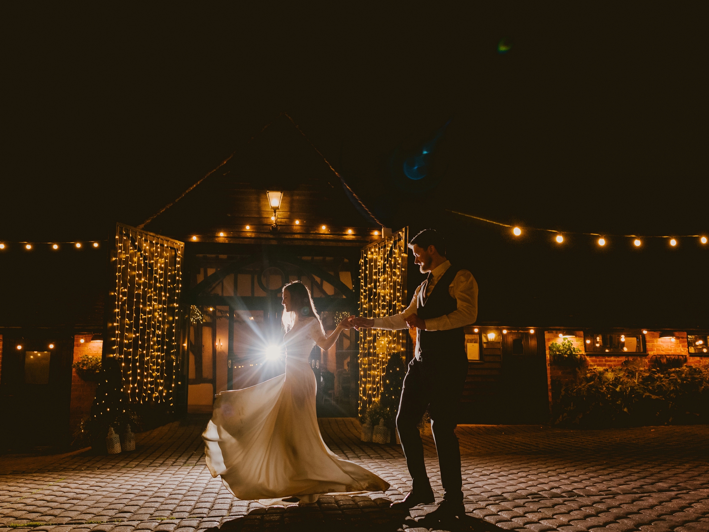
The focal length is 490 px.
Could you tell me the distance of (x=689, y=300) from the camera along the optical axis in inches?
525

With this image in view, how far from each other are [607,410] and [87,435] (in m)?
10.5

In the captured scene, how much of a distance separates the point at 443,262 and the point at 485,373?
393 inches

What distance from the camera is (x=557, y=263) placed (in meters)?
13.4

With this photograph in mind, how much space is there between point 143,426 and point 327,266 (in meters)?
5.80

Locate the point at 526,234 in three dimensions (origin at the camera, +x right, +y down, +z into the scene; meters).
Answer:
(4.69, -0.85, 13.38)

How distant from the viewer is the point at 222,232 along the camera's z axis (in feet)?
33.7

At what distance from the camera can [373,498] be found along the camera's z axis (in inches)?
154

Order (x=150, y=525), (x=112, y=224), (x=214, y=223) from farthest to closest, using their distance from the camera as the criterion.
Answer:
(x=214, y=223) → (x=112, y=224) → (x=150, y=525)

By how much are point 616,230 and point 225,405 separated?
12.7 metres

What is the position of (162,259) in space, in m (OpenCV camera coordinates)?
(-3.75, -0.14, 9.78)

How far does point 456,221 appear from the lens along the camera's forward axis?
43.3ft

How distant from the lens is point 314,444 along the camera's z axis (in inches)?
157

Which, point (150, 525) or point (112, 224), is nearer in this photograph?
point (150, 525)

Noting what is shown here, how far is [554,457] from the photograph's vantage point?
6615mm

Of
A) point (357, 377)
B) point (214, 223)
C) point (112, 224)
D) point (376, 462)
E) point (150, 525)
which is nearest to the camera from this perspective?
point (150, 525)

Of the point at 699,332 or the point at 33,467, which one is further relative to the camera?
the point at 699,332

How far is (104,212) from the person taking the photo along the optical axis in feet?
27.9

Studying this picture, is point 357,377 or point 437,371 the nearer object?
point 437,371

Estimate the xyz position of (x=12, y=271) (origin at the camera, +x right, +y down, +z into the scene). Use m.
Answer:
(-8.04, 0.12, 11.93)

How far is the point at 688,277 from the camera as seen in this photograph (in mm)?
13553

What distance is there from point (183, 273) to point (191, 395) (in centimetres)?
732

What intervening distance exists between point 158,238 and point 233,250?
189 centimetres
